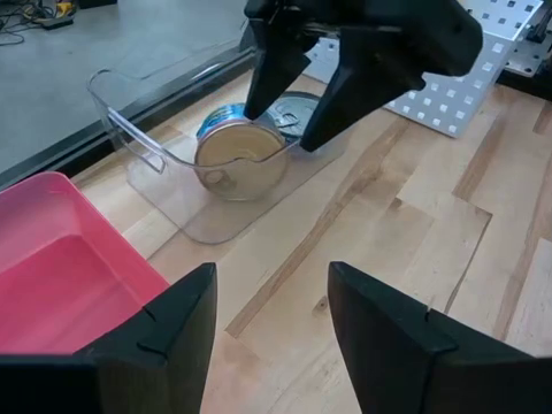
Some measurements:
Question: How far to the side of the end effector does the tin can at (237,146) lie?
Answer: From here, 1.5 centimeters left.

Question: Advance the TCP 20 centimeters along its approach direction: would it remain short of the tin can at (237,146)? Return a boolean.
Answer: true

